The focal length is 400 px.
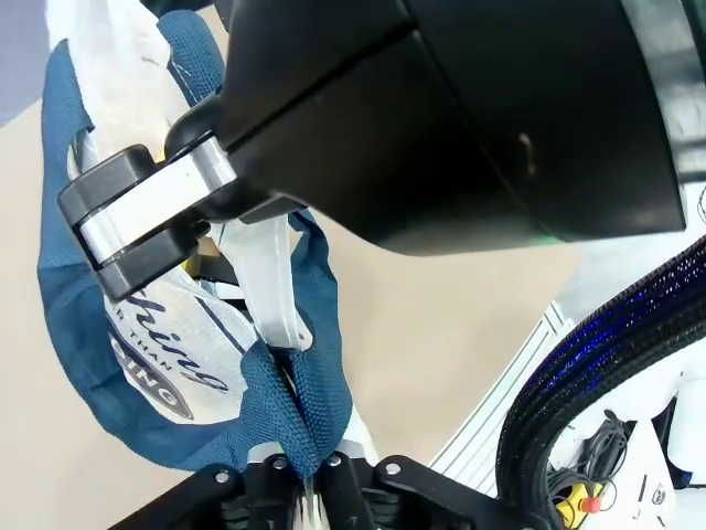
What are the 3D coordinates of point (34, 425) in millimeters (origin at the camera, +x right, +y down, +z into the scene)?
(-336, 164, 303)

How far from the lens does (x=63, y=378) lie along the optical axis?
0.315 metres

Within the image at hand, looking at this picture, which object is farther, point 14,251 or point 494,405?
point 494,405

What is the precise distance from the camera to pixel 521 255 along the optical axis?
0.446m

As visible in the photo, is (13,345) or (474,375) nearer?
(13,345)

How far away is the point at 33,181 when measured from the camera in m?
0.303

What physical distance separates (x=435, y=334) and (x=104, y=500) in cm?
41.2

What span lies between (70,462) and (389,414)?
0.355 meters

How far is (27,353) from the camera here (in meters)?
0.303

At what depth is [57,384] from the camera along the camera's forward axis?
0.313 meters

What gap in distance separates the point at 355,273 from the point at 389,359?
96mm

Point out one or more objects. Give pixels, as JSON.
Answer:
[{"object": "navy blue strap handle", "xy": [313, 396]}]

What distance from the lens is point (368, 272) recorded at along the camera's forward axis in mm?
396

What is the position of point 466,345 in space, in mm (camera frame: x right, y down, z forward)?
(126, 83, 428)

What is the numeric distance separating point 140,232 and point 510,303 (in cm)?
43.0

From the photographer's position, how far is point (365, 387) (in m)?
0.397

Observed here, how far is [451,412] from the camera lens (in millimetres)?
424
